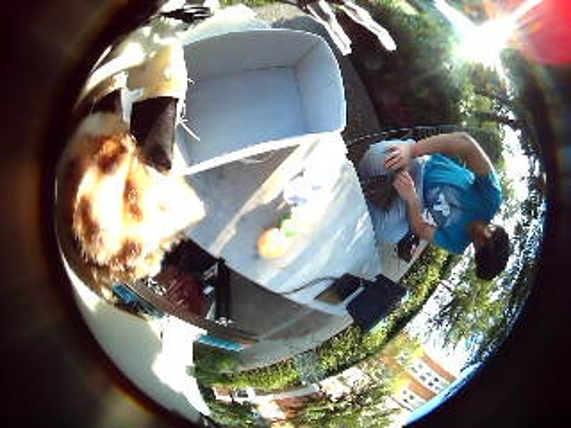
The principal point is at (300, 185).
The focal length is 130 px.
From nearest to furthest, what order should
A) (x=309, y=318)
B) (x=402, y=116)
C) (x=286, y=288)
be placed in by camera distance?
(x=286, y=288), (x=402, y=116), (x=309, y=318)

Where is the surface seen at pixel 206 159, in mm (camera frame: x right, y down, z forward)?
(-229, -93, 289)

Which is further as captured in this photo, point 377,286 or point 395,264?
point 395,264

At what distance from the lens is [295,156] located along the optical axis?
0.391 m

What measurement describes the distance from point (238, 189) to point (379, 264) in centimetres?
111.0

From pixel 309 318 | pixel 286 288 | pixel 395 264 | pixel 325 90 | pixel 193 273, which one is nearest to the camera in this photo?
pixel 325 90

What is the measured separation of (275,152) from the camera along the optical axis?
36.5 centimetres

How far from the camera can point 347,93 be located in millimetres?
908

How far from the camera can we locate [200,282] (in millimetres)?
503

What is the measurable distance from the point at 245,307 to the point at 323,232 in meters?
1.443

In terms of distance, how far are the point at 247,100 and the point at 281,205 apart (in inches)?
12.42

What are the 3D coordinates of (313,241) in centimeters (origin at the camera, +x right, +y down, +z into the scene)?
(6.2, 17.8, 51.8)

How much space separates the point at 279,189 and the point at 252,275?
0.359 metres

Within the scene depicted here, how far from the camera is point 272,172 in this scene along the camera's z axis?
378 millimetres

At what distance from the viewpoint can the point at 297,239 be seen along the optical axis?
0.486m

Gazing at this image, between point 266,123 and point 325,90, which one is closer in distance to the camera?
point 325,90

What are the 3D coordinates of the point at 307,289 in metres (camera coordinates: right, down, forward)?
(0.054, 0.490, 0.622)

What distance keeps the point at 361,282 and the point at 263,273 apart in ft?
1.917

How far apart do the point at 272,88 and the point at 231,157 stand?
0.257 m

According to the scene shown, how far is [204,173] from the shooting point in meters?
0.309

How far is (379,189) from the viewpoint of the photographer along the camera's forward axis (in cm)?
112.2

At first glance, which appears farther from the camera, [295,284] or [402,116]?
[402,116]

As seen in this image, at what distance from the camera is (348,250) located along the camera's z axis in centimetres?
63.5
